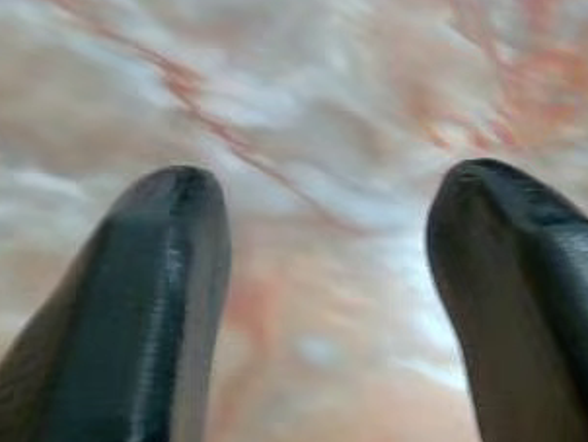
The surface at <78, 61> has a depth from the camera of 39.2 centimetres.
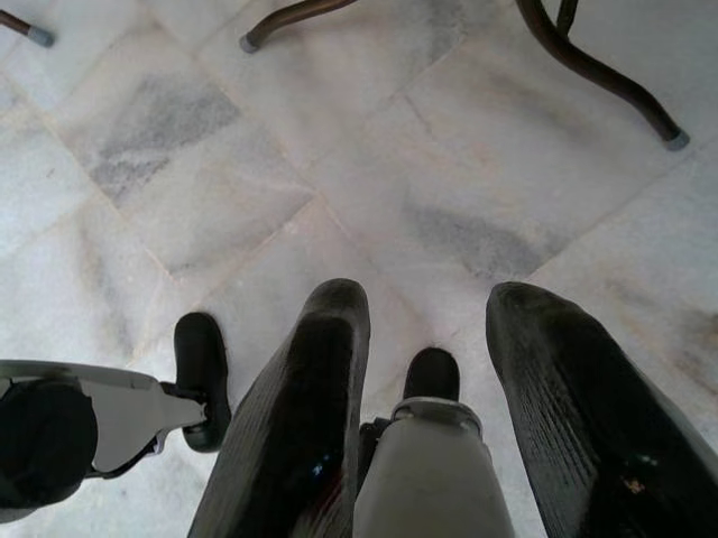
The pale tiled floor at pixel <336, 147> has a depth from the camera of 67.3 centimetres.
